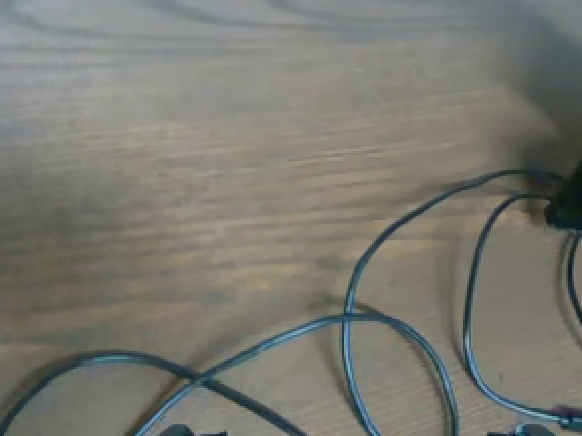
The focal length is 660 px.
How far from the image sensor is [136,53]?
48.8 centimetres

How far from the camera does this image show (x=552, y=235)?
49.7cm

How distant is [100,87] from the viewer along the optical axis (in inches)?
18.37

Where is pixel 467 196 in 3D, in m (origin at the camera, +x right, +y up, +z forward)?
(0.137, 0.016, 0.495)

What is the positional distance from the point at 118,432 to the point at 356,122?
0.279 metres

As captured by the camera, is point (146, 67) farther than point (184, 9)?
No

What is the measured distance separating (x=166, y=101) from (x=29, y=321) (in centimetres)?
17.8

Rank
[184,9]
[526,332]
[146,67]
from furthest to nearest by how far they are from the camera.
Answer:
[184,9], [146,67], [526,332]

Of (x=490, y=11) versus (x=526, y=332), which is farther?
(x=490, y=11)

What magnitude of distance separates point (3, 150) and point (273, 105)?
183 millimetres

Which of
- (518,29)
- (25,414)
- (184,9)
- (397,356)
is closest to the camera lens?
(25,414)

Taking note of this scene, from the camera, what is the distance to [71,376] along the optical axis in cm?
36.9

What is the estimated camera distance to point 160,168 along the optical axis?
44.6 cm

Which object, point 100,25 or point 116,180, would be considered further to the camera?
point 100,25

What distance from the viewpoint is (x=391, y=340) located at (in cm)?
42.2

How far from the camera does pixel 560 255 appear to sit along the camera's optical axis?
489mm

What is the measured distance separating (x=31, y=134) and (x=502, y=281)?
1.096 feet

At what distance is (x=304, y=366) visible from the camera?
40.1cm

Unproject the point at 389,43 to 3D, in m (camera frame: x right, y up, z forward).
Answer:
(0.084, 0.149, 0.557)

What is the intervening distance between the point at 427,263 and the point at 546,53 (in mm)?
279

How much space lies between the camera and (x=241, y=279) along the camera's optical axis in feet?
1.379

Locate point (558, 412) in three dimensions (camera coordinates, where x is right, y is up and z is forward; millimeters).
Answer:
(181, -132, 424)

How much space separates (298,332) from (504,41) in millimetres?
357
